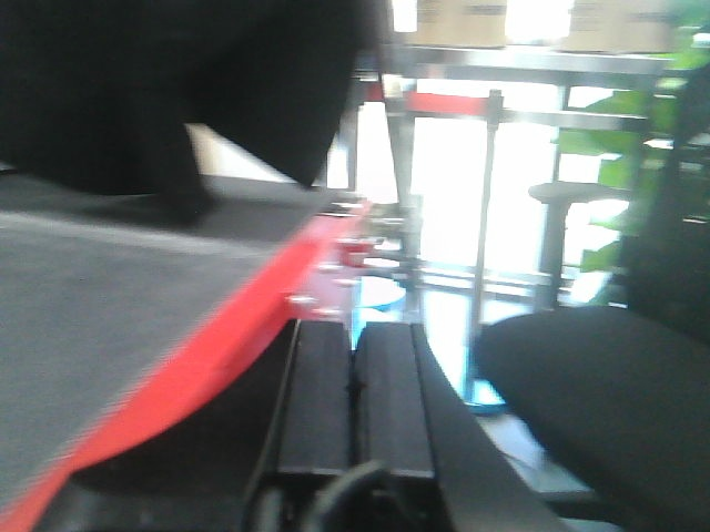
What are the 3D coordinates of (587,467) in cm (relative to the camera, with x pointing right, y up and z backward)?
(33.6, -31.5, -75.8)

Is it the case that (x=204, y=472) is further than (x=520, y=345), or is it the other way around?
(x=520, y=345)

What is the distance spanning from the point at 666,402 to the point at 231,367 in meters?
0.730

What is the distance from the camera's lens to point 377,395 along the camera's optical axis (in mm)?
89

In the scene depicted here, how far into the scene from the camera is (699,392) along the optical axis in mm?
840

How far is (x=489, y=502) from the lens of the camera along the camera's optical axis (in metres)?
0.069

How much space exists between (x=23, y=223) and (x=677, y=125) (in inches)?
42.76

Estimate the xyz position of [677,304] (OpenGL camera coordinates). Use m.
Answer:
(0.668, -0.130, -1.101)

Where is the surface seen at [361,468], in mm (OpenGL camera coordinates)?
(2, -32, -75)

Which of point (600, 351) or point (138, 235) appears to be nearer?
point (138, 235)

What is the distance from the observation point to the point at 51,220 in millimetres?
589

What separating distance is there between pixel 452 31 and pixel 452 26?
0.045 feet

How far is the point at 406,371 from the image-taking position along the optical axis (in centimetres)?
9.6

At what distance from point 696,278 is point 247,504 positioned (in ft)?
4.008

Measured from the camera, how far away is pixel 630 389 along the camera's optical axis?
0.850 metres

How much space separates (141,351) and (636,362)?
0.854 meters

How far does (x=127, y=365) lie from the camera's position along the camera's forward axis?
1.123ft

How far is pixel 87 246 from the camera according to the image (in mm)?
530

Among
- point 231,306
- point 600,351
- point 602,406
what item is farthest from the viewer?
point 600,351

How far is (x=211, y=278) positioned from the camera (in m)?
0.480

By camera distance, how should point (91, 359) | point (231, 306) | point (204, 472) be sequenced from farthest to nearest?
1. point (231, 306)
2. point (91, 359)
3. point (204, 472)

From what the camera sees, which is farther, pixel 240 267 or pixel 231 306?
pixel 240 267

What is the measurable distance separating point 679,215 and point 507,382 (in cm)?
49.5
